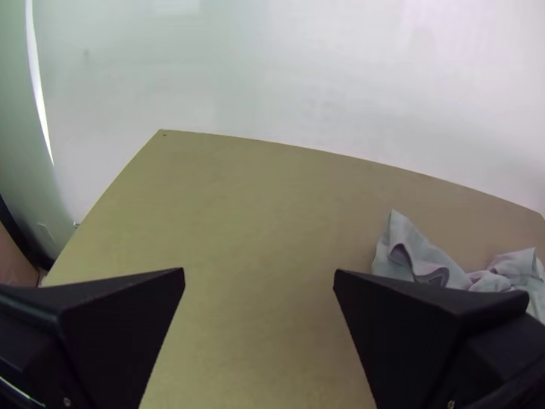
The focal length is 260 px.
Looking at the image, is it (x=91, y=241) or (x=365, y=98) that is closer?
(x=91, y=241)

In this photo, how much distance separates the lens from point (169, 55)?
0.422 m

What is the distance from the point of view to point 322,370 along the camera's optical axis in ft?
0.673

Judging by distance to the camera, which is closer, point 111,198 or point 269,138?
point 111,198

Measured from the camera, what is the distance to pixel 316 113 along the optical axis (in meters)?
0.495

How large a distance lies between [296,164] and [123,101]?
406 millimetres

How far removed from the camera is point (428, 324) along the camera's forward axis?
50mm

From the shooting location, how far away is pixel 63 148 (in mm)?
558

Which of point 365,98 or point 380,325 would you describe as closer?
point 380,325

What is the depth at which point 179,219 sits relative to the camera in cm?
32.7

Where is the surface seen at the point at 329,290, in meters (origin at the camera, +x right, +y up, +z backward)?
(0.064, -0.096, -0.278)

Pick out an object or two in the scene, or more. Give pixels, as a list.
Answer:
- t-shirt (526, 266)

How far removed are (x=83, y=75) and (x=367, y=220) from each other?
660mm

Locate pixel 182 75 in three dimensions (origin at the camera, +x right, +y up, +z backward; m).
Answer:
(-0.174, 0.256, -0.450)

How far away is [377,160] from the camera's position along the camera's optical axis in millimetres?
548

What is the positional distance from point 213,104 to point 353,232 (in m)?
0.360

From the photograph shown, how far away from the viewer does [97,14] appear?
0.340 metres

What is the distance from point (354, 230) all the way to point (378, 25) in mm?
376
